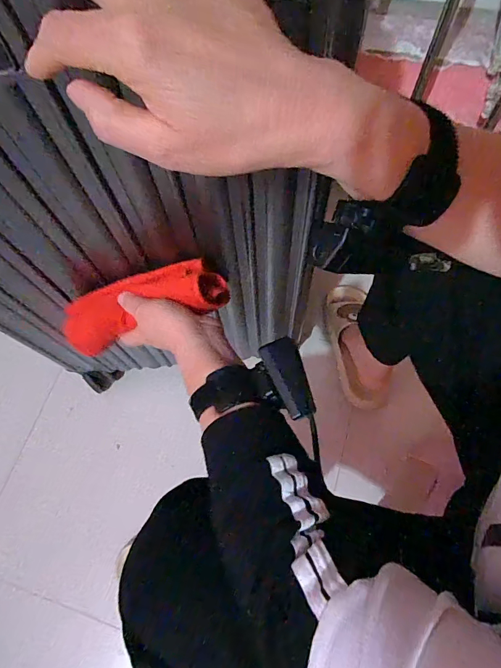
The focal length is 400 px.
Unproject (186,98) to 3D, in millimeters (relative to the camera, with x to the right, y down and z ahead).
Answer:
(-28, -100, 171)

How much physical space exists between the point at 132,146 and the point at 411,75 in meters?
0.703

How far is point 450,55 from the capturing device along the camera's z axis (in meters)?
0.674

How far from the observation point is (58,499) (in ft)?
2.487

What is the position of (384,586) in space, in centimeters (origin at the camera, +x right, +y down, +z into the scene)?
(6.2, 11.7, 18.6)

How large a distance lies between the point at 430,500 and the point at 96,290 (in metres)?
0.550

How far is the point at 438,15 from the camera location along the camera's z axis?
696mm

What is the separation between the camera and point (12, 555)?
0.718 metres

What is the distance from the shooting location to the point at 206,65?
167mm

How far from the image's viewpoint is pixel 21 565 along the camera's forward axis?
0.711 meters

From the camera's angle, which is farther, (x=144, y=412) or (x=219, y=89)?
(x=144, y=412)

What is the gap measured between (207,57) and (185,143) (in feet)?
0.115

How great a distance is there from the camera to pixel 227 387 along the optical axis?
1.106 feet

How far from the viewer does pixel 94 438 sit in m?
0.790

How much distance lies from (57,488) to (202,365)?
59.7 cm

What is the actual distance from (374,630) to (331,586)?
0.033m

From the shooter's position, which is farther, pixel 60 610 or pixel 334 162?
pixel 60 610

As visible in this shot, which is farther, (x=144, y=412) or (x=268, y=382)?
(x=144, y=412)

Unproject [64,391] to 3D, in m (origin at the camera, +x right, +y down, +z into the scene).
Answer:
(-0.374, 0.116, 0.803)

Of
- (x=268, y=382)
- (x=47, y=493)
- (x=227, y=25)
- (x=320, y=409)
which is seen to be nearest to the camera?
(x=227, y=25)

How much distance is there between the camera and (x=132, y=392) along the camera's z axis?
0.803 meters

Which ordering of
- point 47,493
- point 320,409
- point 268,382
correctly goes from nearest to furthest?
point 268,382 → point 47,493 → point 320,409

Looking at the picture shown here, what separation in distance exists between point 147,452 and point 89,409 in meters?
0.146
